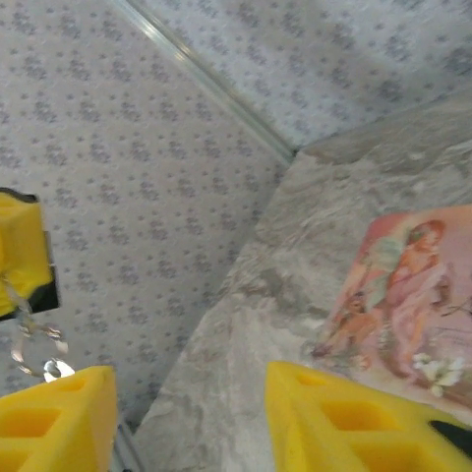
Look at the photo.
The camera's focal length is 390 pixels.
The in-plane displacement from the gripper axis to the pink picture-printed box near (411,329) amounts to 7 in right and 5 in down.
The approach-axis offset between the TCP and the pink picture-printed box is 7 in.
